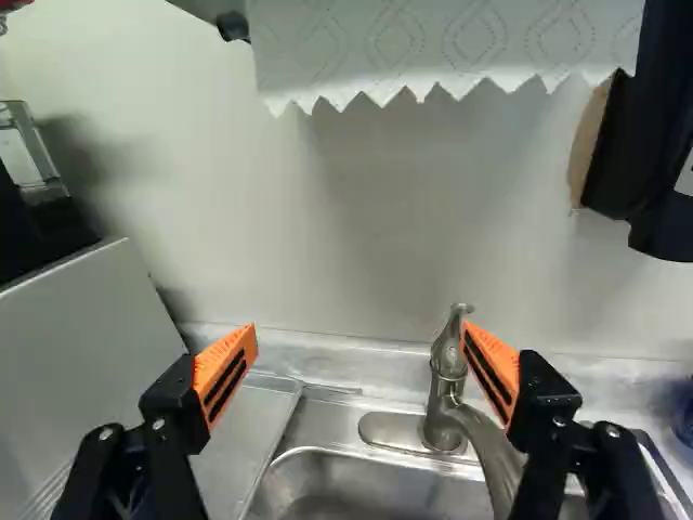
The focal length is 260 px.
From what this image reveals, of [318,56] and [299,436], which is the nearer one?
[318,56]

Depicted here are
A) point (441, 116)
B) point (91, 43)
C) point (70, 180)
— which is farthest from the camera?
point (70, 180)

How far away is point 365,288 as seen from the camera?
434 mm

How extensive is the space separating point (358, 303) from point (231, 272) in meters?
0.243

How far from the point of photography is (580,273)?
35.0 cm

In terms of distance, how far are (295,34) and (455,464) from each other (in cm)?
50.1

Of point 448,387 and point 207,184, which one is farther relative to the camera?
point 207,184

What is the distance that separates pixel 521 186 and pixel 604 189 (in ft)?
0.259

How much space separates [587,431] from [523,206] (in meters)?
0.288

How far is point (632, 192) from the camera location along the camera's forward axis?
242 millimetres

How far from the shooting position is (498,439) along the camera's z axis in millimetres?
216

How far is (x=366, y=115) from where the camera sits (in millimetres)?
311

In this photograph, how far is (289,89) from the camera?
0.149 meters

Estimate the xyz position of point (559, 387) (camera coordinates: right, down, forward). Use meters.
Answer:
(0.087, 0.050, 0.109)

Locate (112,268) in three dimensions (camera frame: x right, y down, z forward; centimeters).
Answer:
(-35.4, -0.3, 37.3)

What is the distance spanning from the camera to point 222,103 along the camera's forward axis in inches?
13.35

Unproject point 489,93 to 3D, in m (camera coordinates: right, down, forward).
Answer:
(0.145, -0.190, 0.277)

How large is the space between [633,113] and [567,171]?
76mm

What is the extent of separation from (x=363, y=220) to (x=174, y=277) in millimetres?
405

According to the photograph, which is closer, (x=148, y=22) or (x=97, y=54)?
(x=148, y=22)

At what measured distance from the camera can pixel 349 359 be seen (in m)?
0.483

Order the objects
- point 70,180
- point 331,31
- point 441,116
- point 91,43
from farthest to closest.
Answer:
point 70,180, point 91,43, point 441,116, point 331,31

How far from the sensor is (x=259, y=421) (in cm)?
45.1
